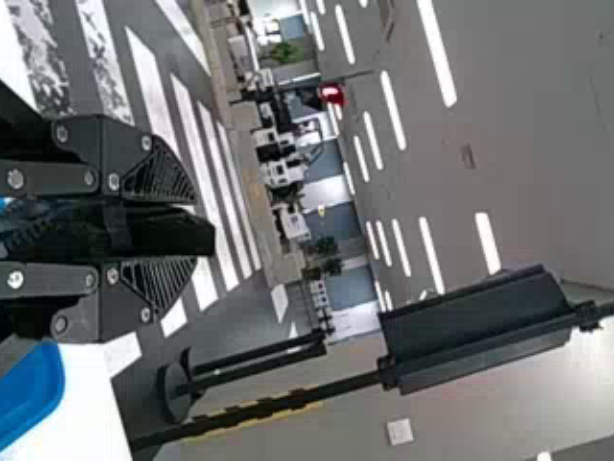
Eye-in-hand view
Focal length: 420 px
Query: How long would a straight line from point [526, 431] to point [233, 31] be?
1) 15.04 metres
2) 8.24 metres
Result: 2) 8.24 metres
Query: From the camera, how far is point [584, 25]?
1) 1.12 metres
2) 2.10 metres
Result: 2) 2.10 metres
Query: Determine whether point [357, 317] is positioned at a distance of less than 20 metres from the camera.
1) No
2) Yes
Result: 2) Yes
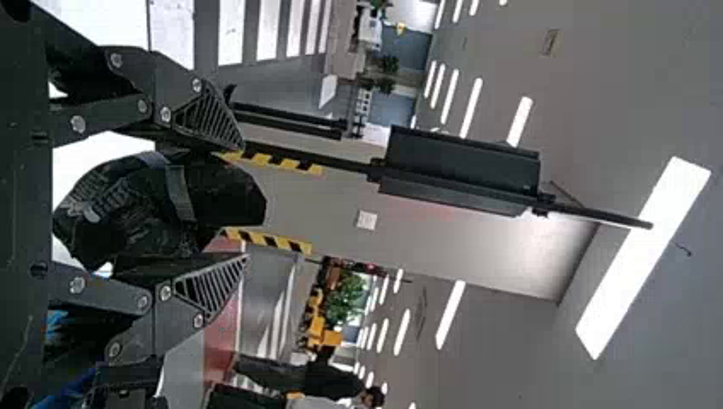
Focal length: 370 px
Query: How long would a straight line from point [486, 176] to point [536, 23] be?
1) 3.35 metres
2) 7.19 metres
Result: 1) 3.35 metres
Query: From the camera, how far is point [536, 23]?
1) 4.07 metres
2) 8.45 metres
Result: 1) 4.07 metres
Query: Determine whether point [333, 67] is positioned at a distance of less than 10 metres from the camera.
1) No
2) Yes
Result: 2) Yes
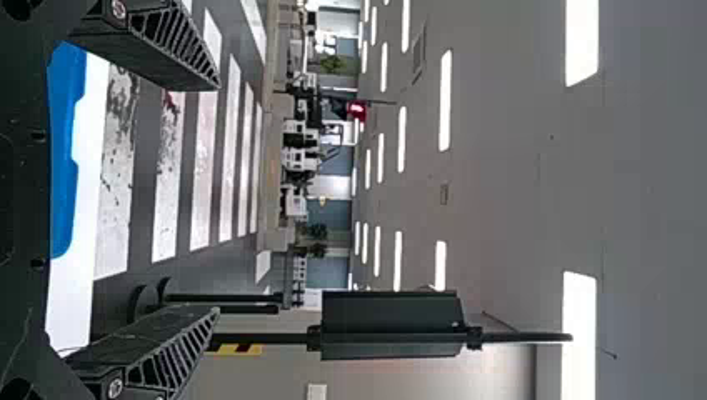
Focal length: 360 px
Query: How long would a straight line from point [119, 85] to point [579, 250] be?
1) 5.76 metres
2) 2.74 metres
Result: 2) 2.74 metres
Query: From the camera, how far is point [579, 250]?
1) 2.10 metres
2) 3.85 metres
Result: 1) 2.10 metres
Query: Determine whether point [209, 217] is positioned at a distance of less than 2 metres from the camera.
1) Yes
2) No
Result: 2) No
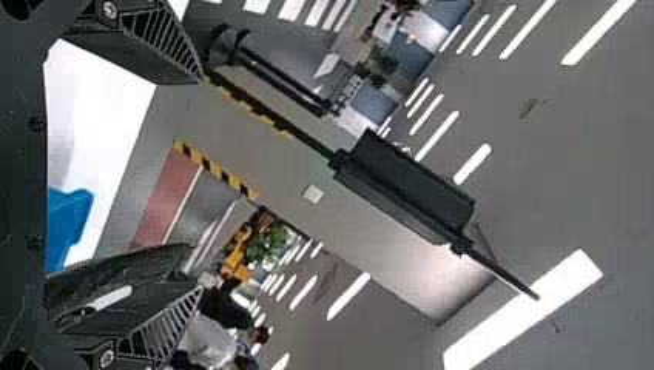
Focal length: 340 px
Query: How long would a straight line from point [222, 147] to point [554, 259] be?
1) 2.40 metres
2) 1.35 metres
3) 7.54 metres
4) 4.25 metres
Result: 1) 2.40 metres
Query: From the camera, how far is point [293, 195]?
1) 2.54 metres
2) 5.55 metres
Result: 1) 2.54 metres
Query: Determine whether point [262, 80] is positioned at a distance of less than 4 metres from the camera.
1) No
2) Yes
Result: 2) Yes
